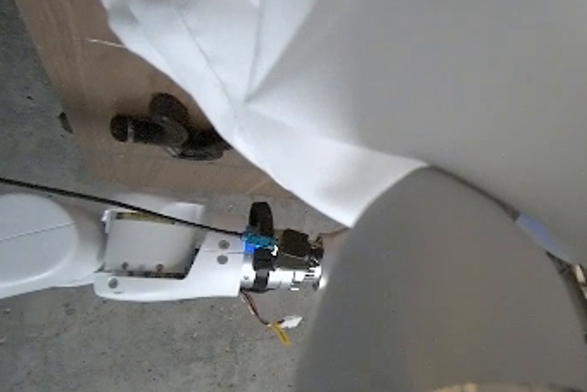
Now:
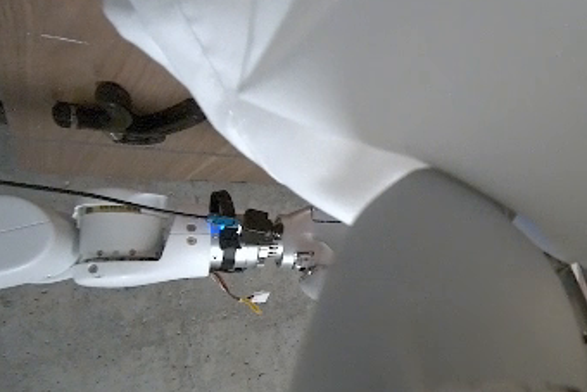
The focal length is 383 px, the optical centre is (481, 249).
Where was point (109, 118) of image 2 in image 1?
[162, 132]
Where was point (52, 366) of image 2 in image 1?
[105, 377]
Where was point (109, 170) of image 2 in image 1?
[174, 183]
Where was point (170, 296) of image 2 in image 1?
[221, 311]
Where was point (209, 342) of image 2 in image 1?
[256, 361]
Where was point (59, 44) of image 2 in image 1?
[108, 49]
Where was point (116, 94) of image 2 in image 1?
[170, 106]
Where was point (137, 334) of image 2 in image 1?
[187, 348]
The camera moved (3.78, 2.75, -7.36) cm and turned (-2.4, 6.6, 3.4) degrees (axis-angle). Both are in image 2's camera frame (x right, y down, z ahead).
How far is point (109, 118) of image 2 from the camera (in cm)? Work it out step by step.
In image 1: (162, 132)
Lens distortion: small, but non-square pixels can throw off triangulation
Depth by eye ≈ 40.7 cm
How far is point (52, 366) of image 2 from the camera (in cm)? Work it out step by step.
In image 1: (105, 377)
Lens distortion: small, but non-square pixels can throw off triangulation
Depth by eye ≈ 63.8 cm
